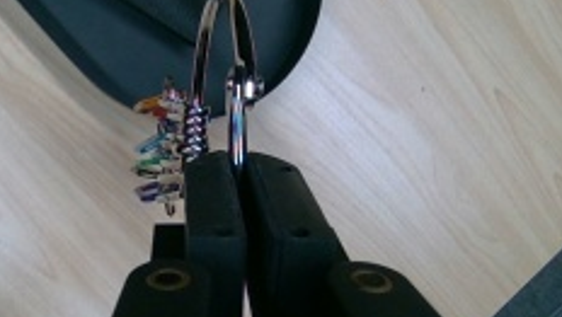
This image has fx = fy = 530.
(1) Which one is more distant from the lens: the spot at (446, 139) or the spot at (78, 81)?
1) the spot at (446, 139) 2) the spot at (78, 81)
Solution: 1) the spot at (446, 139)
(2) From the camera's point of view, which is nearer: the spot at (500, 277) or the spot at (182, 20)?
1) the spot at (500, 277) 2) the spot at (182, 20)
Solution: 2) the spot at (182, 20)
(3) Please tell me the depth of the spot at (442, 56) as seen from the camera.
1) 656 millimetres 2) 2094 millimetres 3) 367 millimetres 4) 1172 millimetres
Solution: 3) 367 millimetres
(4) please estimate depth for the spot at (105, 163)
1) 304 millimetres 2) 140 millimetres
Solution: 1) 304 millimetres
